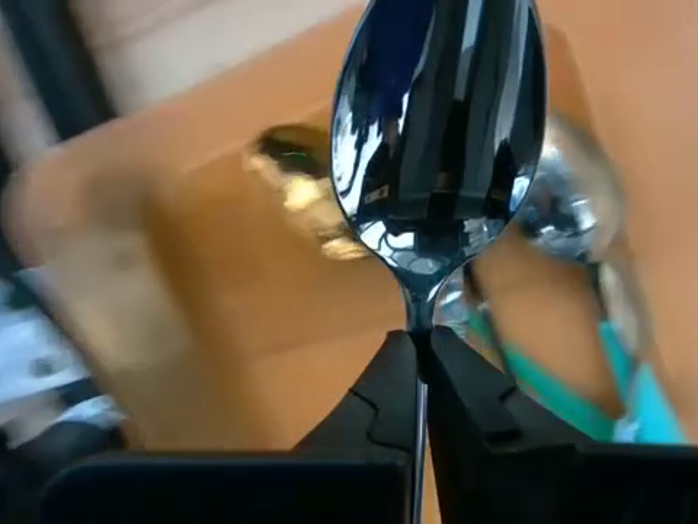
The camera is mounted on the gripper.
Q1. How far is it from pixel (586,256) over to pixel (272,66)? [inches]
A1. 5.5

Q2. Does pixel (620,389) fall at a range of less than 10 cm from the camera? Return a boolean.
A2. False

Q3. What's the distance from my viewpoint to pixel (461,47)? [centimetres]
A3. 8.4

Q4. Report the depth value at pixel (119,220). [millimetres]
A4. 204

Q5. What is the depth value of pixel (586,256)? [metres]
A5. 0.167

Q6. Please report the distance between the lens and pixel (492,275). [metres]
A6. 0.190

